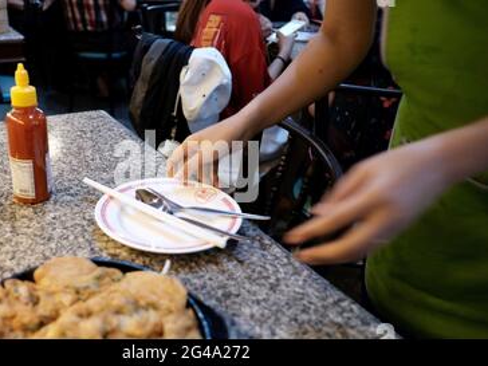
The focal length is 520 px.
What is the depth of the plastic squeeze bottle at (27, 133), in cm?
85.2
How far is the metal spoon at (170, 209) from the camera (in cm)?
87.8
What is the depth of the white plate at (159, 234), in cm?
84.4
